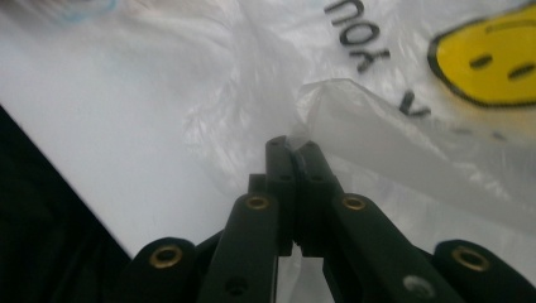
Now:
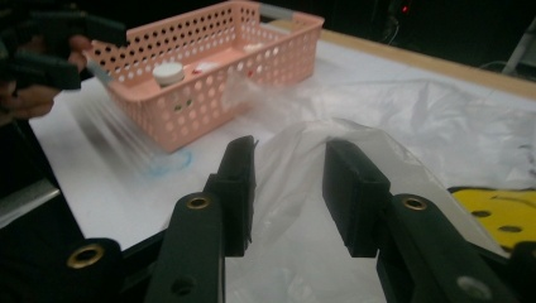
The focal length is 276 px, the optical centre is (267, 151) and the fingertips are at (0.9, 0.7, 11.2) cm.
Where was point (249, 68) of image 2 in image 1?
out of view
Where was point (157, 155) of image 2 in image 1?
[72, 2]
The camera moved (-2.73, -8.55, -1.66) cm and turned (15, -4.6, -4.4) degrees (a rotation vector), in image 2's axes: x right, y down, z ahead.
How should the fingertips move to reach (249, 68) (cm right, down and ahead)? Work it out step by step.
Match in image 1: out of view, so can't triangulate
Estimated depth ~ 33.9 cm
Right of the camera = (x - centre x) * depth / focal length = (249 - 267) * 33.9 / 276 = -2.2 cm
Down from the camera = (y - centre y) * depth / focal length = (68 - 151) * 33.9 / 276 = -10.2 cm
Offset = (right, down, depth) - fingertips = (-2.2, -10.2, 33.9) - (0.9, 0.7, 11.2) = (-3.1, -10.9, 22.7) cm
Is that point where the fingertips would close? no
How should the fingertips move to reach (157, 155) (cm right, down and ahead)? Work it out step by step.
Match in image 1: (72, 2)
Lens distortion: small
Corrected for the turn = (72, 2) rotated by (-15, 4.6, 4.4) degrees = (128, 79)
Parallax in y = 79 - 155 = -76 px
Pixels from centre = 79 - 151 = -72 px
Depth = (focal length * move down - pixels from centre * move ahead) / parallax = (276 * (-8.55) - (-72) * (-1.66)) / (-76) = (-2359.8 - 119.52) / (-76) = -2479.32 / (-76) = 32.6 cm
Right of the camera = (x - centre x) * depth / focal length = (157 - 267) * 32.6 / 276 = -13.0 cm
Down from the camera = (y - centre y) * depth / focal length = (155 - 151) * 32.6 / 276 = 0.5 cm
Offset = (right, down, depth) - fingertips = (-13.0, 0.5, 32.6) - (0.9, 0.7, 11.2) = (-13.9, -0.2, 21.4) cm
Is that point where the fingertips would close? no
